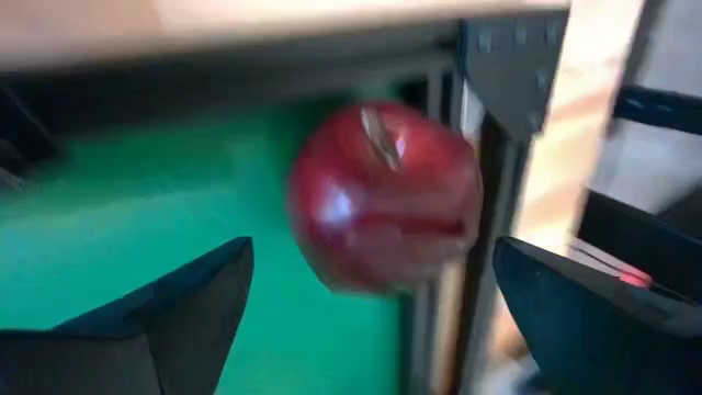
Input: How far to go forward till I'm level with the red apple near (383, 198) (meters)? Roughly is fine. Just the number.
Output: 0.01
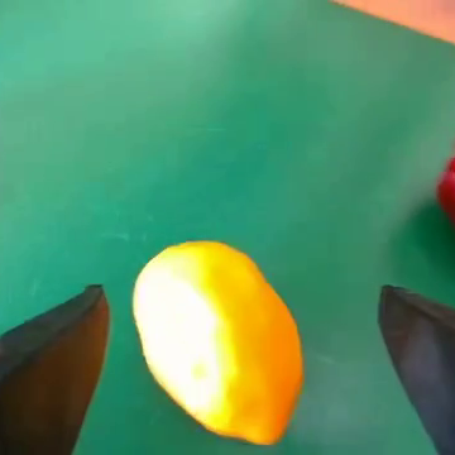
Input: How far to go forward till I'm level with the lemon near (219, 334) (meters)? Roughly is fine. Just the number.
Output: 0.01
